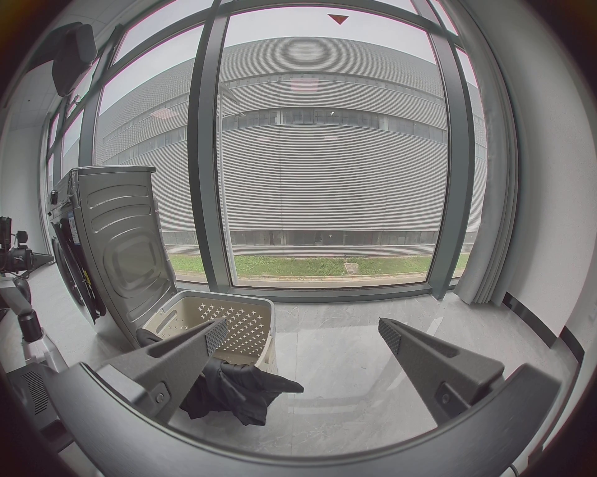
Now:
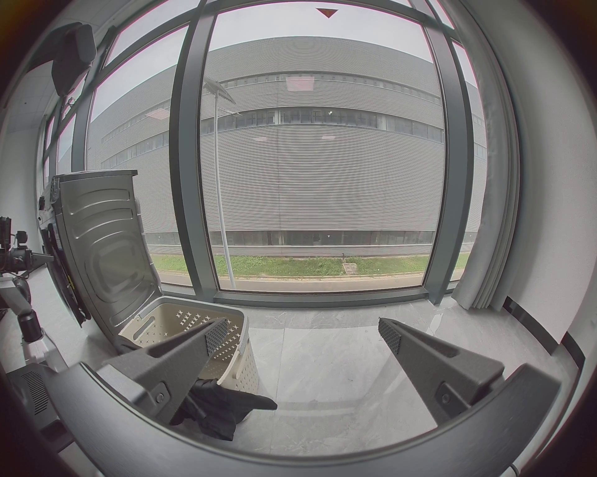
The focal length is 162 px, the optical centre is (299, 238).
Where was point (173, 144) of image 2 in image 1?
[191, 143]
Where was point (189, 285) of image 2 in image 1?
[204, 282]
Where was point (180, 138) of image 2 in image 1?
[198, 137]
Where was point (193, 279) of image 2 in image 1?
[208, 275]
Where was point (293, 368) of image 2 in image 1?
[308, 359]
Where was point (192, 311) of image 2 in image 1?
[216, 303]
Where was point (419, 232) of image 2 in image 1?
[421, 232]
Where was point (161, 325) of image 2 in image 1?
[182, 318]
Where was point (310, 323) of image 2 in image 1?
[322, 317]
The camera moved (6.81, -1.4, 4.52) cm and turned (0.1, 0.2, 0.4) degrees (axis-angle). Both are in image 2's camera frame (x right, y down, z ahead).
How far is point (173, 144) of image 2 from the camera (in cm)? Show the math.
Same point in image 1: (191, 143)
Lens distortion: too large to triangulate
Estimated depth: about 56.5 cm
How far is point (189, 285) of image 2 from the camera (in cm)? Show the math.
Same point in image 1: (204, 282)
Lens distortion: too large to triangulate
Estimated depth: about 98.4 cm
